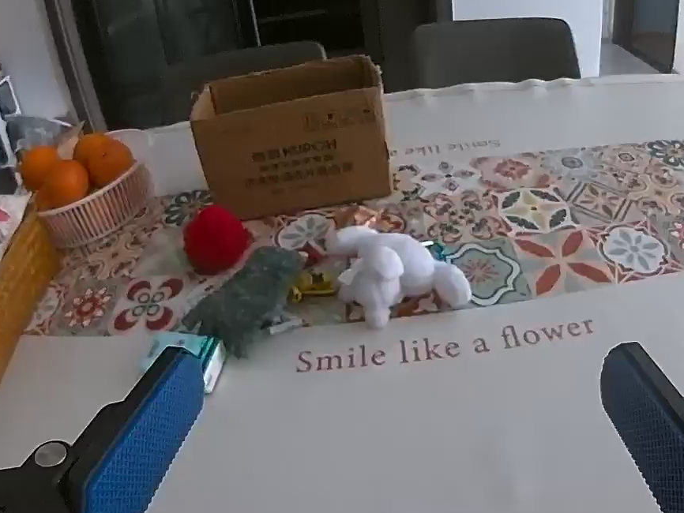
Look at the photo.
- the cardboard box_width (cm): 22.7
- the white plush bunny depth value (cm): 43.5
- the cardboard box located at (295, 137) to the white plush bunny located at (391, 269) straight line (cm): 22.2
